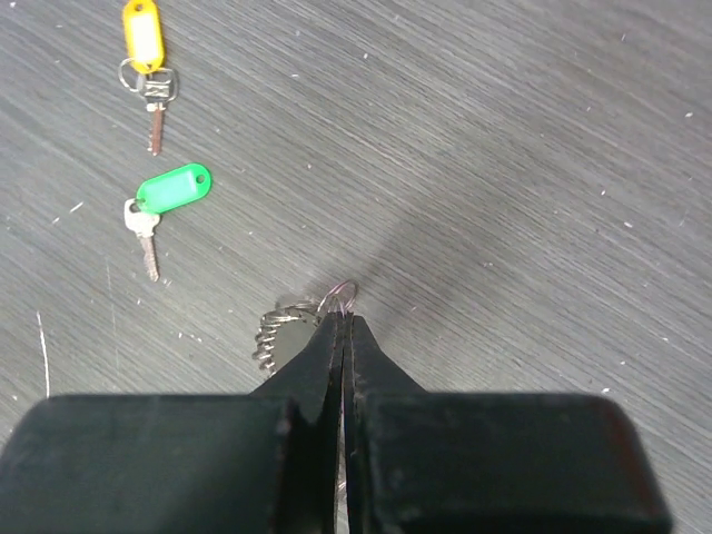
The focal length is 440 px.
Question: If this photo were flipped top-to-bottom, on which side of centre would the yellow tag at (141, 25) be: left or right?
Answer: left

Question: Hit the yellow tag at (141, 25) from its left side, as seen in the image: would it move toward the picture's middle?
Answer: yes

